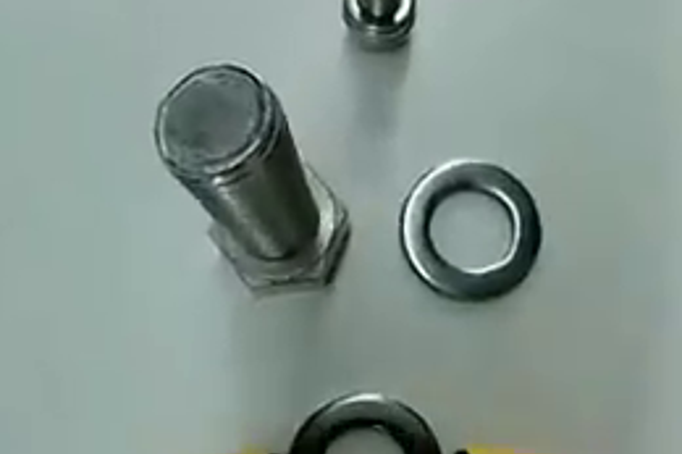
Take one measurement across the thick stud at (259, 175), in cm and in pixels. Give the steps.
Physical size: about 1.8 cm
Opposite edges: (206, 210), (298, 151)
Size in the image = sqrt((298 - 206)^2 + (210 - 151)^2) = 109 px
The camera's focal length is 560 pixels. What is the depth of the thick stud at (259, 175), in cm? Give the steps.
Depth = focal length * physical size / size in the image = 560 * 1.8 / 109 = 9.2 cm
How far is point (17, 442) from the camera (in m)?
0.126
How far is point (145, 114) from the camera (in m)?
0.153
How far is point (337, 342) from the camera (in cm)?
13.4
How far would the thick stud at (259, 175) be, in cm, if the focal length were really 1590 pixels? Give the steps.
Depth = focal length * physical size / size in the image = 1590 * 1.8 / 109 = 26.3 cm
